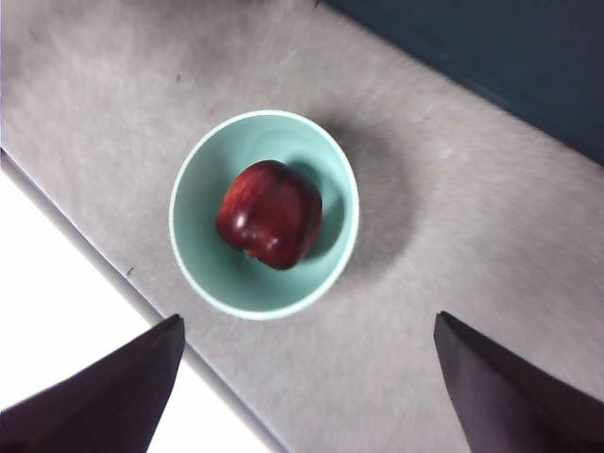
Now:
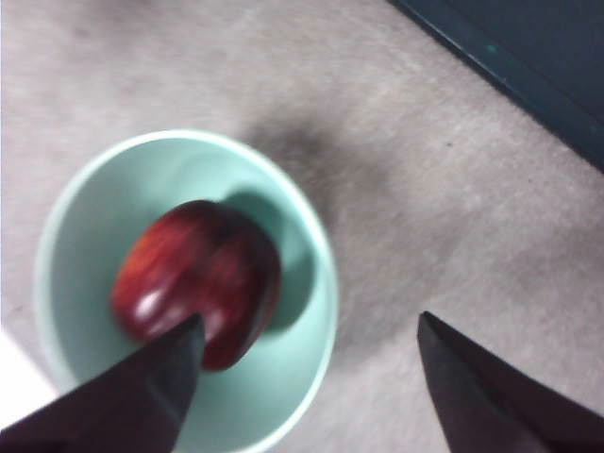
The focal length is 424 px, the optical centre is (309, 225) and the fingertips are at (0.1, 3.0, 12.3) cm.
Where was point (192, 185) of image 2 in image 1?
[262, 156]
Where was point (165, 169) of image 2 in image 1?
[245, 147]
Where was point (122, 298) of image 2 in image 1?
[222, 216]
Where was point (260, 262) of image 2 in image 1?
[307, 194]
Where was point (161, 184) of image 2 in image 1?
[242, 160]
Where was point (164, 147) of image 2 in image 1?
[244, 130]
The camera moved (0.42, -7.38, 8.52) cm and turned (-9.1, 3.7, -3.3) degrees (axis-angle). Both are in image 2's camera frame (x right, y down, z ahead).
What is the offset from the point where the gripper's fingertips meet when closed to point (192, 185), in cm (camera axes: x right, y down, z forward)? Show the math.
Same point in image 1: (262, 156)
Lens distortion: small
Corrected for the turn = (262, 156) rotated by (9.1, -3.7, 3.3) degrees = (238, 80)
Parallax in y = 80 - 185 = -105 px
Pixels from centre = 80 - 225 = -145 px
Depth = (focal length * move down - pixels from centre * move ahead) / parallax = (424 * (-7.38) - (-145) * 8.52) / (-105) = (-3129.12 - (-1235.4)) / (-105) = -1893.72 / (-105) = 18.0 cm
Right of the camera = (x - centre x) * depth / focal length = (192 - 309) * 18.0 / 424 = -5.0 cm
Down from the camera = (y - centre y) * depth / focal length = (185 - 225) * 18.0 / 424 = -1.7 cm
From the fingertips = (right, down, depth) - fingertips = (-5.0, -1.7, 18.0) - (0.1, 3.0, 12.3) = (-5.1, -4.7, 5.7) cm
Between the fingers? no
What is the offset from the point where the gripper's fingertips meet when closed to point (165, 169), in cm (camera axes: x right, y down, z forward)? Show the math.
Same point in image 1: (245, 147)
Lens distortion: small
Corrected for the turn = (245, 147) rotated by (9.1, -3.7, 3.3) degrees = (220, 69)
Parallax in y = 69 - 169 = -100 px
Pixels from centre = 69 - 225 = -156 px
Depth = (focal length * move down - pixels from centre * move ahead) / parallax = (424 * (-7.38) - (-156) * 8.52) / (-100) = (-3129.12 - (-1329.12)) / (-100) = -1800 / (-100) = 18.0 cm
Right of the camera = (x - centre x) * depth / focal length = (165 - 309) * 18.0 / 424 = -6.1 cm
Down from the camera = (y - centre y) * depth / focal length = (169 - 225) * 18.0 / 424 = -2.4 cm
From the fingertips = (right, down, depth) - fingertips = (-6.1, -2.4, 18.0) - (0.1, 3.0, 12.3) = (-6.2, -5.4, 5.7) cm
Between the fingers? no
